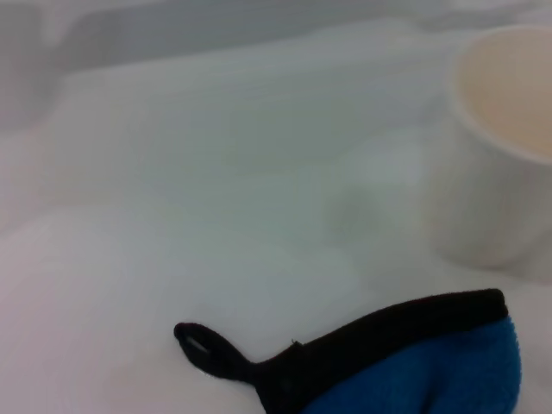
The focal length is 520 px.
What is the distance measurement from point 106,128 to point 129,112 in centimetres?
1.6

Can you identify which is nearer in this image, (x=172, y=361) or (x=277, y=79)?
(x=172, y=361)

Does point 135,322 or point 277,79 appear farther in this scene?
point 277,79

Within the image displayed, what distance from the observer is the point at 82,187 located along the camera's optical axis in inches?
10.33

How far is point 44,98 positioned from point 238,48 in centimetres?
11.8

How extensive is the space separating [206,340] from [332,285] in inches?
2.40

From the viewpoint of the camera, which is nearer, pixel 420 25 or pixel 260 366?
pixel 260 366

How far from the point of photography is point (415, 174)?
27.5cm

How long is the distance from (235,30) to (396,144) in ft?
0.441

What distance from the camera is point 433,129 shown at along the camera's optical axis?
0.968 feet

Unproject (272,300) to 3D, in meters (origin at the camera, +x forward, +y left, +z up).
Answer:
(0.230, 0.004, -0.041)

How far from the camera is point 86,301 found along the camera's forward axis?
22.6cm

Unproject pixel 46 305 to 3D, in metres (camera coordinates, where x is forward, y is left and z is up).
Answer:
(0.224, 0.100, -0.041)

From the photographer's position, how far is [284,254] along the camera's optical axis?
0.244 meters

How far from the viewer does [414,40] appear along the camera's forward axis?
0.341 metres

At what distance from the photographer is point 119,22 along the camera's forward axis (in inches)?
13.48

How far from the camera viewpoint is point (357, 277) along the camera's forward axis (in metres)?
0.239
